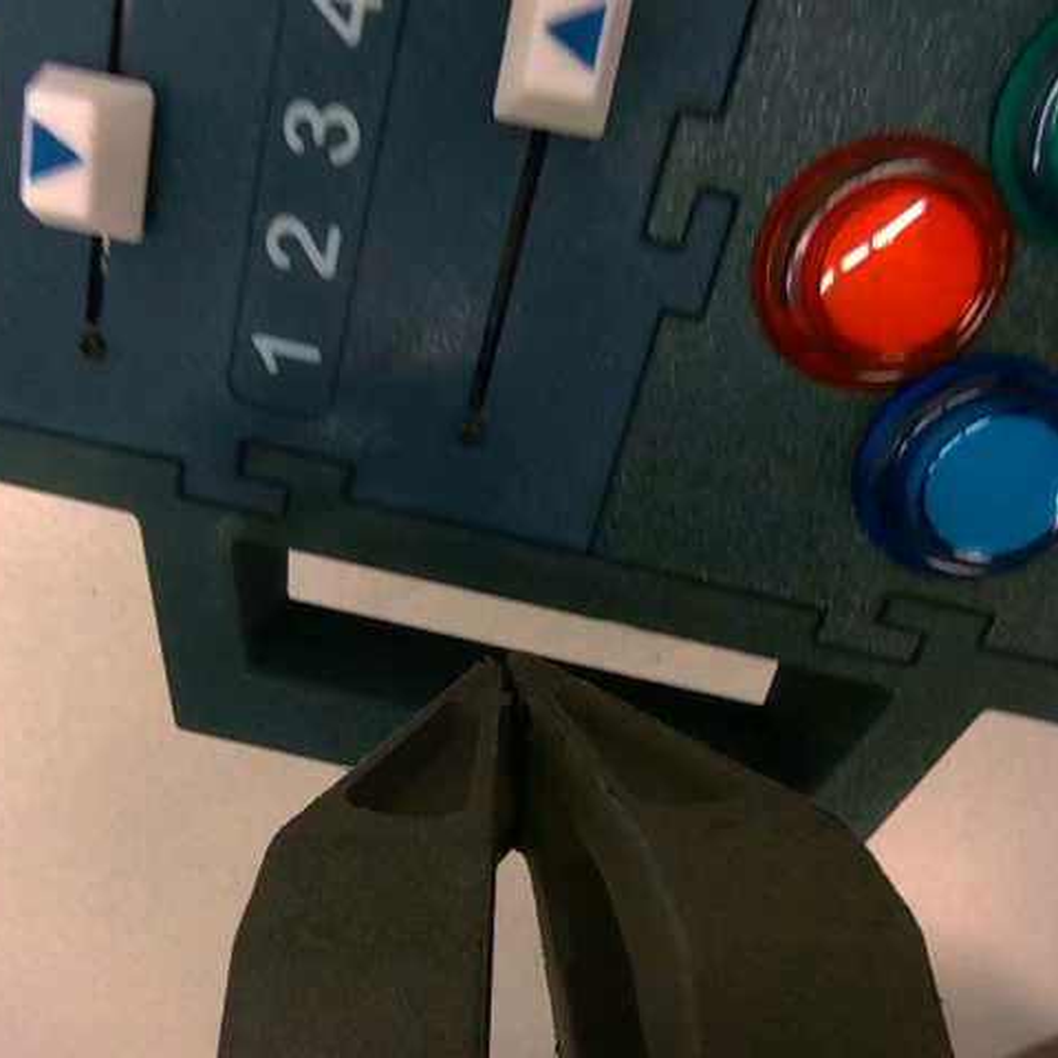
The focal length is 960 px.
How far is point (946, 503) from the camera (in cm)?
13.0
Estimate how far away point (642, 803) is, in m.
0.087
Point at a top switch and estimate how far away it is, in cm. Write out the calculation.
Pixel: (545, 98)
Edge pixels: (505, 51), (616, 71)
Size in the image = sqrt((616 - 505)^2 + (71 - 51)^2) = 113 px
Physical size: about 1.3 cm
Distance from the camera = focal length * physical size / size in the image = 960 * 1.3 / 113 = 11.0 cm
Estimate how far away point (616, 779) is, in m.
0.093
